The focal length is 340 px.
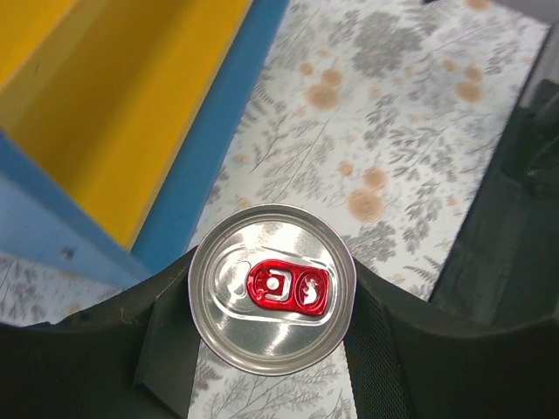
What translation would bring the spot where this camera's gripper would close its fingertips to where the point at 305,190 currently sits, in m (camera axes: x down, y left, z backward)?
(-0.044, -0.041, -0.264)

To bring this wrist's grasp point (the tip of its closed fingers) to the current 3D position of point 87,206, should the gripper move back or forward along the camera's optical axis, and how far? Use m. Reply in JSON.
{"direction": "forward", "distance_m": 0.083}

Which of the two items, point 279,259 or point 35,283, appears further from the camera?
point 35,283

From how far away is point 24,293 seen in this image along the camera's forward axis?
13.52 inches

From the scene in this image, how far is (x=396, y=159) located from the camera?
0.44 m

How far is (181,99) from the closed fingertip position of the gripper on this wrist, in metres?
0.18

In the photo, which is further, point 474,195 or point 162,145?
point 474,195

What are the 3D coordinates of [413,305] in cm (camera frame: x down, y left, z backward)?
(2.3, -3.5, -8.4)

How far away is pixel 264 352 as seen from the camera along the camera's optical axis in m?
0.10

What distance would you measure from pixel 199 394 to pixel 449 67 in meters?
0.55

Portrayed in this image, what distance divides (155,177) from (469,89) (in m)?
0.48

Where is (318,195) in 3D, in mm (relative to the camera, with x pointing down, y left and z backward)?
(-21, -55, -411)

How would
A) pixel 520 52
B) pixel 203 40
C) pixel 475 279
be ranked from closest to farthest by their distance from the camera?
pixel 203 40
pixel 475 279
pixel 520 52

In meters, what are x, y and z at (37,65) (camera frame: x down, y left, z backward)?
(-0.052, 0.082, -0.118)

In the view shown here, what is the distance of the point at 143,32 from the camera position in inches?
11.93

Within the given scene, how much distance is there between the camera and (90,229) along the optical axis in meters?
0.18

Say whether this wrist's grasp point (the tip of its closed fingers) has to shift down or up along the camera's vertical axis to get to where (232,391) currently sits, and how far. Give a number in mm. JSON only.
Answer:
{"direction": "down", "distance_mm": 150}

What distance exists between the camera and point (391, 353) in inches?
2.85

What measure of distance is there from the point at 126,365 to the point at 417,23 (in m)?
0.65

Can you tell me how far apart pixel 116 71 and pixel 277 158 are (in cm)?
20.6

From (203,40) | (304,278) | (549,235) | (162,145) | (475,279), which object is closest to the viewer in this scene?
(304,278)

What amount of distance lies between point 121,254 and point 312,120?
31.7 cm

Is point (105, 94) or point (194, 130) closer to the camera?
point (105, 94)

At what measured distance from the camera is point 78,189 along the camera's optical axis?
237 millimetres

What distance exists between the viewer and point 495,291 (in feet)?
1.23

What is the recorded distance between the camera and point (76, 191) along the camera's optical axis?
0.24 m

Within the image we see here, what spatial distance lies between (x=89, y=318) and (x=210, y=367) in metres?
0.28
